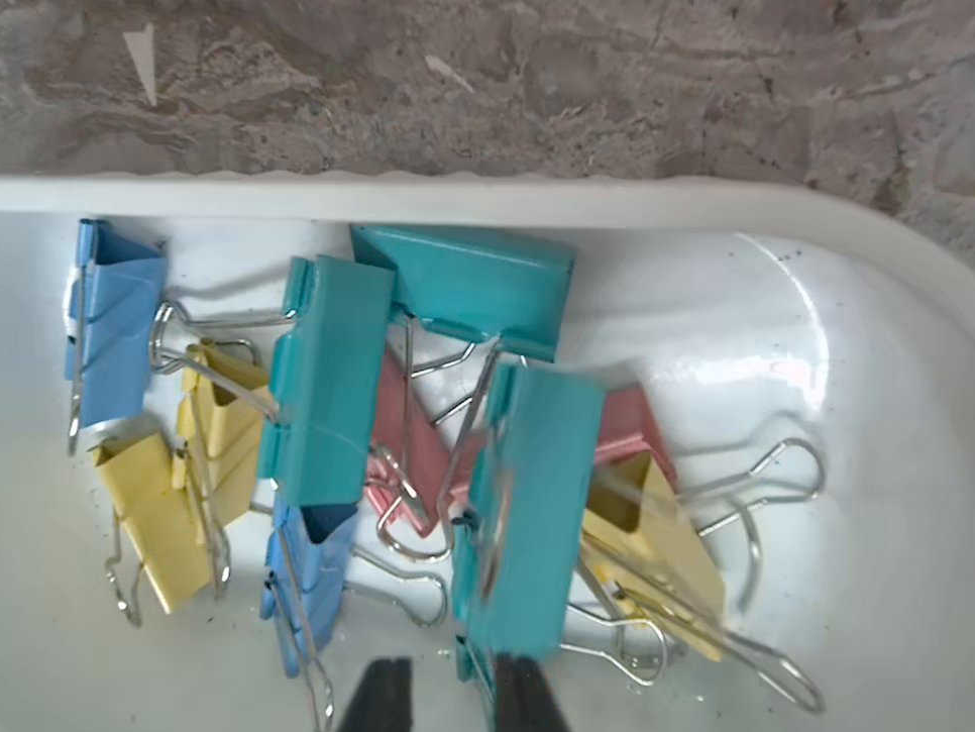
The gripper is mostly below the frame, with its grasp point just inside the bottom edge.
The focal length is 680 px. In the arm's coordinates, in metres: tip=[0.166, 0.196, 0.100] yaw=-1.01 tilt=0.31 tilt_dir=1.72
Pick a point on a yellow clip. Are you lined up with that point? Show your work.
Yellow clip: pixel (136, 473)
Spot straight below the gripper: (540, 458)
Error right in the image ≈ -0.125 m
Error up in the image ≈ -0.035 m
Image right, in the arm's axes = (cos(yaw), sin(yaw)) = (cos(-1.01), sin(-1.01)) = (0.532, -0.847)
Image up, in the arm's axes = (-sin(yaw), cos(yaw)) = (0.847, 0.532)
Move = error right * image right + error up * image up = -0.125 * (0.532, -0.847) + (-0.035) * (0.847, 0.532) = (-0.096, 0.087) m
Target = tip + move = (0.166, 0.196) + (-0.096, 0.087) = (0.070, 0.283) m
Length of the move = sqrt((-0.096)^2 + 0.087^2) = 0.130 m
Lined up (within 0.02 m)? 0.130 >= 0.02, so no
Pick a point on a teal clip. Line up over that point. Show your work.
Teal clip: pixel (486, 283)
Spot straight below the gripper: (540, 458)
Error right in the image ≈ -0.016 m
Error up in the image ≈ 0.033 m
Image right, in the arm's axes = (cos(yaw), sin(yaw)) = (cos(-1.01), sin(-1.01)) = (0.532, -0.847)
Image up, in the arm's axes = (-sin(yaw), cos(yaw)) = (0.847, 0.532)
Move = error right * image right + error up * image up = -0.016 * (0.532, -0.847) + 0.033 * (0.847, 0.532) = (0.019, 0.031) m
Target = tip + move = (0.166, 0.196) + (0.019, 0.031) = (0.185, 0.227) m
Length of the move = sqrt(0.019^2 + 0.031^2) = 0.036 m
Lined up already (within 0.02 m)? 0.036 >= 0.02, so no
